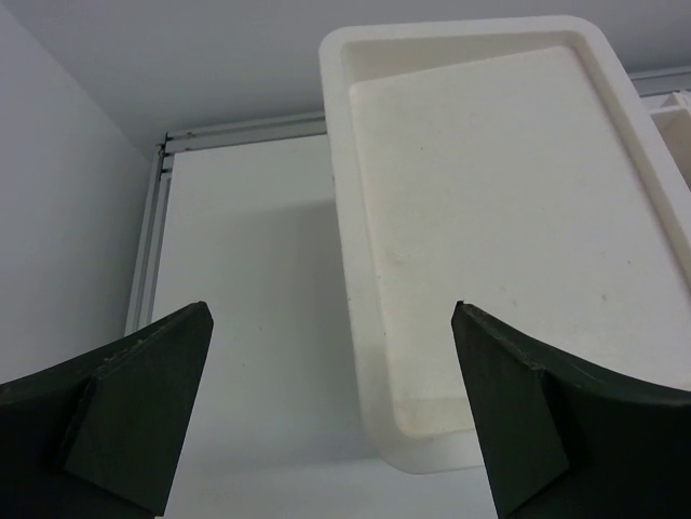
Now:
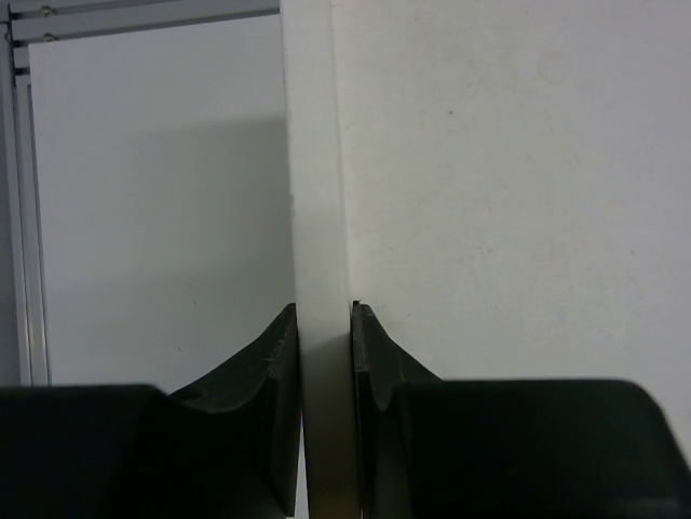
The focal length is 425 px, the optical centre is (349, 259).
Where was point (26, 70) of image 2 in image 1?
[169, 170]
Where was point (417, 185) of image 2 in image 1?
[408, 175]
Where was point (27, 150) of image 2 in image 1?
[159, 219]
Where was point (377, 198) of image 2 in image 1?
[384, 181]
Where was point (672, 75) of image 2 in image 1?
[561, 120]
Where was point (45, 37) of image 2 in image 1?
[186, 150]
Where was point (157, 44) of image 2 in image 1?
[257, 152]
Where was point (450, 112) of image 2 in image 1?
[428, 140]
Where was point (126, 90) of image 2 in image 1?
[232, 180]
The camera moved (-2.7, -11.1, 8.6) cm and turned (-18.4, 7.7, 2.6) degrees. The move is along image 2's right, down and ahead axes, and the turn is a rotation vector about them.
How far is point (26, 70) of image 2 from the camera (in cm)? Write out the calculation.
Match in image 1: (169, 170)
Lens distortion: small
Without the rotation = (169, 170) rotated by (18.4, -7.7, -2.6) degrees = (57, 9)
Shift in y = 9 - 70 = -61 px
Pixels from centre = 9 - 259 = -250 px
Depth = (focal length * move down - pixels from centre * move ahead) / shift = (425 * (-11.1) - (-250) * 8.6) / (-61) = (-4717.5 - (-2150)) / (-61) = -2567.5 / (-61) = 42.1 cm
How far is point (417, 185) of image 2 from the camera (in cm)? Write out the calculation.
Match in image 1: (408, 175)
Lens distortion: small
Without the rotation = (408, 175) rotated by (18.4, -7.7, -2.6) degrees = (346, 18)
Shift in y = 18 - 185 = -167 px
Pixels from centre = 18 - 259 = -241 px
Depth = (focal length * move down - pixels from centre * move ahead) / shift = (425 * (-11.1) - (-241) * 8.6) / (-167) = (-4717.5 - (-2072.6)) / (-167) = -2644.9 / (-167) = 15.8 cm
